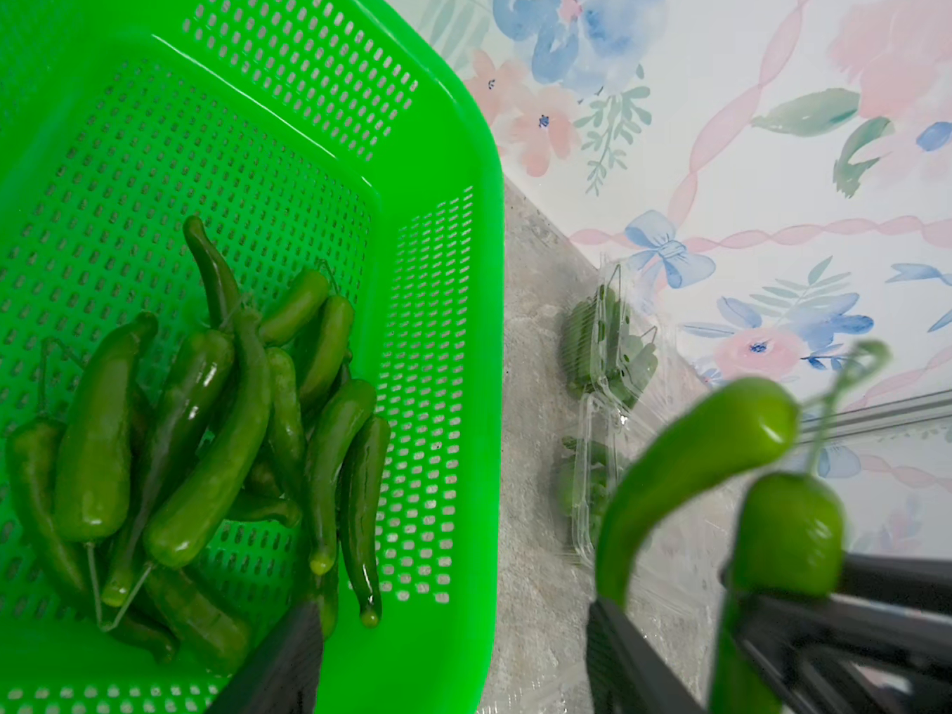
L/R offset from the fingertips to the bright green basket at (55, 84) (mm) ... 196 to the left
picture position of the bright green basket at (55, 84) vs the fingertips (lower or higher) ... higher
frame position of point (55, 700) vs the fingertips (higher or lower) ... lower
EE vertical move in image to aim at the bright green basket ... up
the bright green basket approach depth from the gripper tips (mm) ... 199
